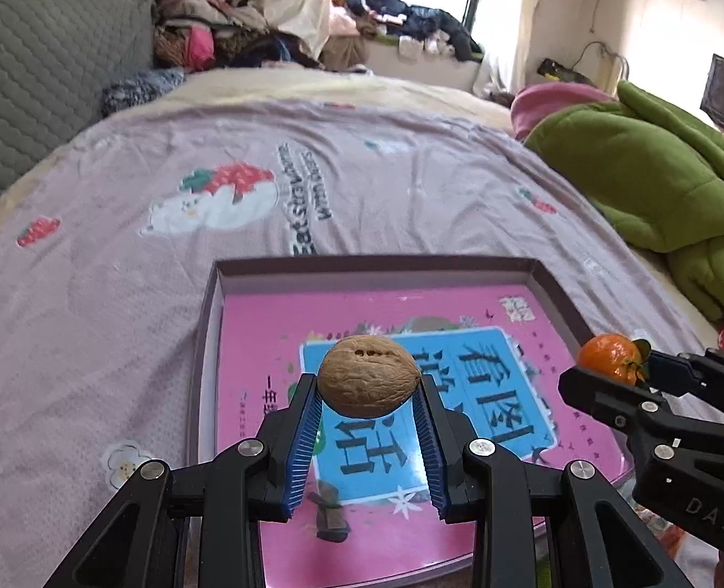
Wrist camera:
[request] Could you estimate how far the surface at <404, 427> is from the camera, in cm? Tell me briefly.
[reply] About 19.6 cm from the camera.
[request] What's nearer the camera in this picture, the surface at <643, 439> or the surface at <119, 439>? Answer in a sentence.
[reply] The nearer one is the surface at <643, 439>.
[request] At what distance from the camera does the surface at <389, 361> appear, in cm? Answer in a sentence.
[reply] That's 10.5 cm.
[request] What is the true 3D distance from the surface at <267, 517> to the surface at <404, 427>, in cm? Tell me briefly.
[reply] 14.3 cm or so.
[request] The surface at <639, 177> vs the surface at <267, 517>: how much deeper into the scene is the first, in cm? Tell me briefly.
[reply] Around 37.5 cm, I think.
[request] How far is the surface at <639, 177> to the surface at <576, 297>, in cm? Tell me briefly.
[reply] Just about 37.8 cm.
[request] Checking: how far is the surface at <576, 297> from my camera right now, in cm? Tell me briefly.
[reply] Estimated at 32.0 cm.
